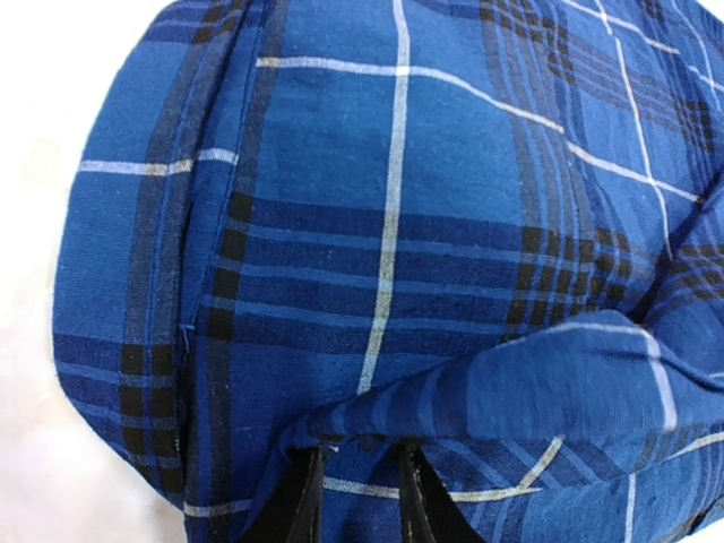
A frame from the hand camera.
Prompt: Please tell me the depth of the point at <205, 24> as seen from the camera.
Response: About 3.6 inches from the camera.

Prompt: how far away is the point at <317, 264> from the camera in this shot
Response: I'd say 3.7 inches.

Prompt: In this photo, does the point at <194, 188> lie less than 2 inches from the point the shot was taken from? Write 1 for yes and 0 for no.
Response: 0

Prompt: please estimate depth for the point at <388, 324>
Response: 3.7 inches from the camera.

Prompt: Say which is nearer to the lens: the point at <98, 57> or the point at <156, 345>.
Response: The point at <156, 345>, by the look of it.

Prompt: How far away from the viewer does the point at <433, 410> sit?
Response: That's 3.5 inches.

